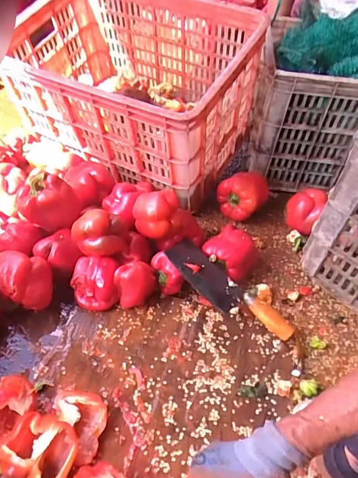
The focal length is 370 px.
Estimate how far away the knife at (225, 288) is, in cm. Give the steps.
Edge pixels: (170, 247), (286, 341)
Actual size across the line of sight ≈ 26.4 cm
Size in pixels = sqrt((286 - 170)^2 + (341 - 247)^2) = 149 px
Distance = focal length * actual size / size in pixels = 370 * 26.4 / 149 = 65.6 cm
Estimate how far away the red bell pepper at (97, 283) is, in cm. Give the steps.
Edge pixels: (94, 256), (94, 311)
Actual size across the line of sight ≈ 9.9 cm
Size in pixels = 311 - 256 = 55 px
Distance = focal length * actual size / size in pixels = 370 * 9.9 / 55 = 66.6 cm
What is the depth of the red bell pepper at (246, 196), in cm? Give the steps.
Edge pixels: (216, 195), (269, 195)
Actual size across the line of sight ≈ 12.1 cm
Size in pixels = 269 - 216 = 53 px
Distance = focal length * actual size / size in pixels = 370 * 12.1 / 53 = 84.5 cm
